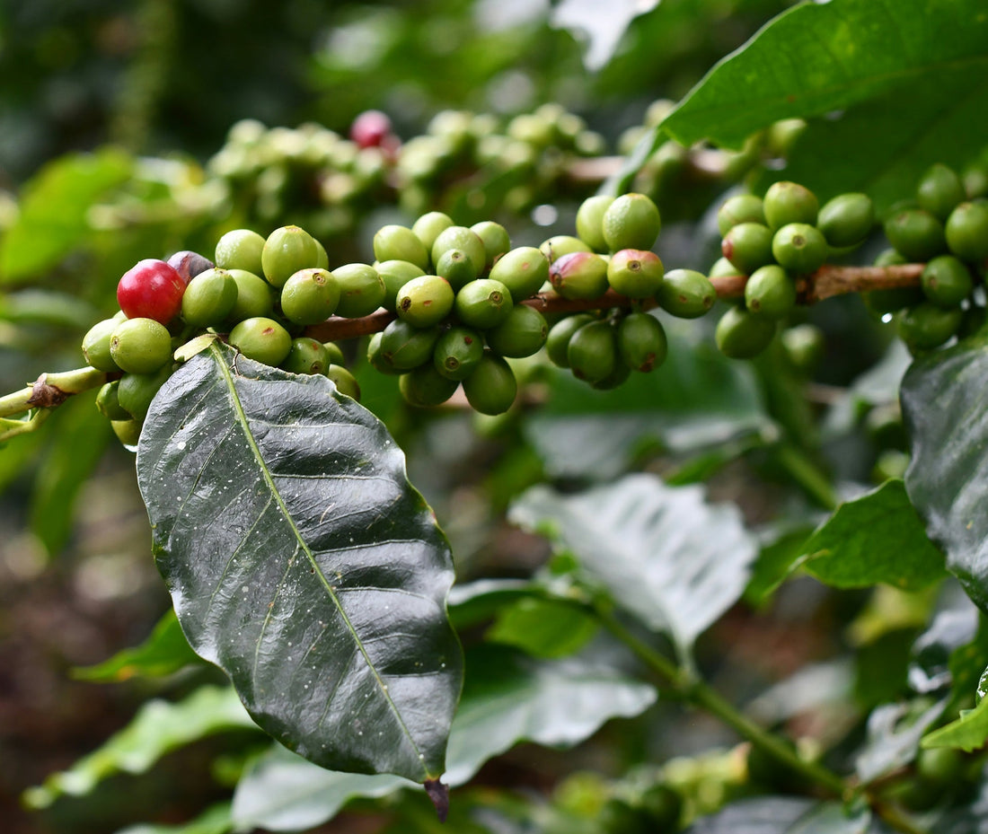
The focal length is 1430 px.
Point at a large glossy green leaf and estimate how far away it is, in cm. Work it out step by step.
Position in the image: (304, 564)
Opposite edges: (194, 359), (422, 780)
Size in pixels = √((422 − 194)² + (780 − 359)²) = 479 px
Real size ≈ 9.9 cm
Distance = focal length × real size / size in pixels = 1430 × 9.9 / 479 = 29.6 cm
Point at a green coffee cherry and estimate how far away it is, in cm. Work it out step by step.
Position in the image: (491, 385)
Opposite edges: (488, 414), (494, 354)
Size in pixels = √((494 − 488)² + (414 − 354)²) = 60 px
Real size ≈ 1.4 cm
Distance = focal length × real size / size in pixels = 1430 × 1.4 / 60 = 33.4 cm
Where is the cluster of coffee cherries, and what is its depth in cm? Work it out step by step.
Position in the image: (224, 306)
Opposite edges: (85, 356), (373, 270)
Size in pixels = √((373 − 85)² + (356 − 270)²) = 301 px
Real size ≈ 6.6 cm
Distance = focal length × real size / size in pixels = 1430 × 6.6 / 301 = 31.4 cm
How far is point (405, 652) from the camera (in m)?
0.29
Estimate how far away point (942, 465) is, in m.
0.33
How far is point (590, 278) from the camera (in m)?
0.33
